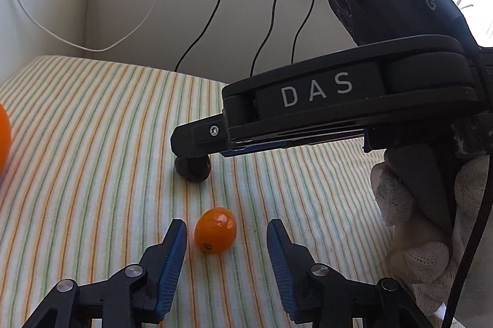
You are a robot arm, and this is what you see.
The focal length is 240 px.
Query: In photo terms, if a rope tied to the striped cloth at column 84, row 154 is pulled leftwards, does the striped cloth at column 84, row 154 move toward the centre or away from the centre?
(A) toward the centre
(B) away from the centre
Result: B
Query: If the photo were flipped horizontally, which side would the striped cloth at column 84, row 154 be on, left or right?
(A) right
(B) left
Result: A
